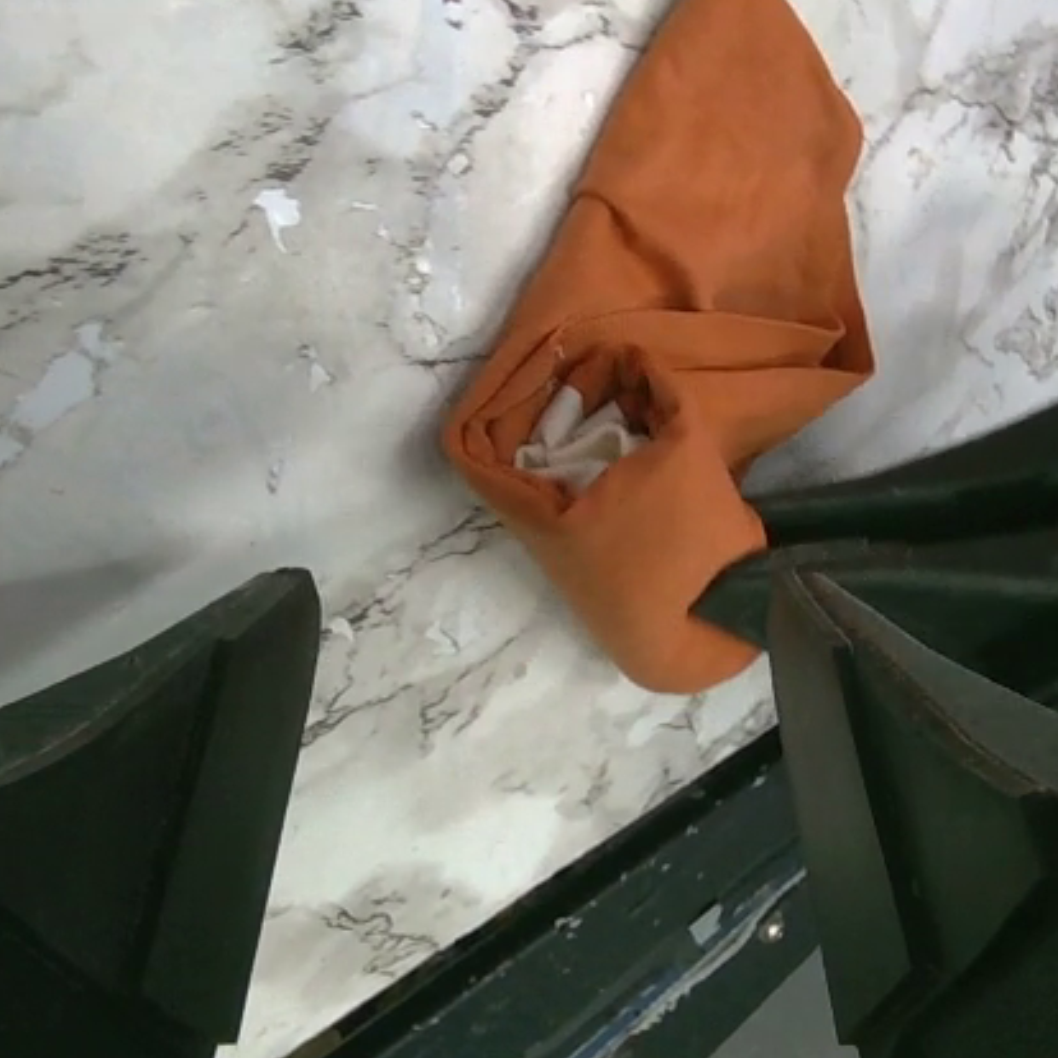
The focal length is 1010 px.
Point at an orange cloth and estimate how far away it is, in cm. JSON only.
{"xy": [693, 302], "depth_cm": 21.2}
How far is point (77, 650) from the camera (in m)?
0.15
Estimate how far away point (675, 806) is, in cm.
30.8
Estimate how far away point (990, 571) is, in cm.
21.1
